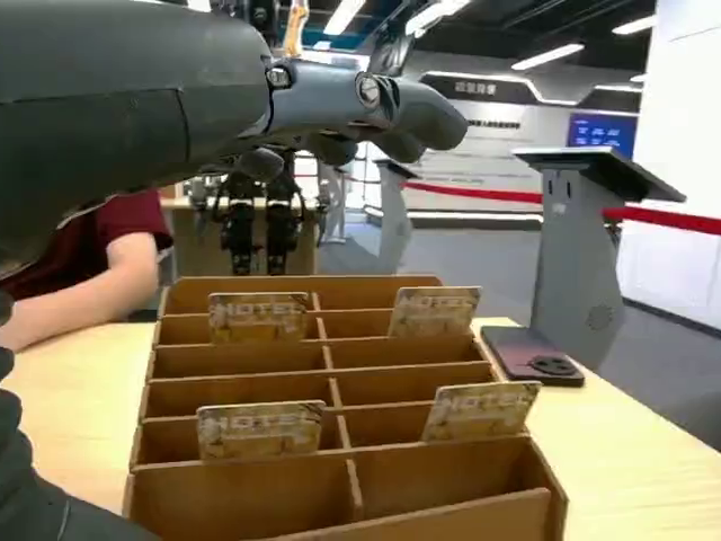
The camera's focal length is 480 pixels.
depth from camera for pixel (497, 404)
22.5 centimetres

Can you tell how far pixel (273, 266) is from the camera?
195.5 centimetres

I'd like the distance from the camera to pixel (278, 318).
27.5 centimetres

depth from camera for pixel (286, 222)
187.4 centimetres

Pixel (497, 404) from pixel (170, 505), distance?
15.4 centimetres

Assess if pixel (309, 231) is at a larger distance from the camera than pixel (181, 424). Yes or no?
yes

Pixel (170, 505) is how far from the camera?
20.8 centimetres

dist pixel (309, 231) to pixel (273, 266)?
21.8 centimetres

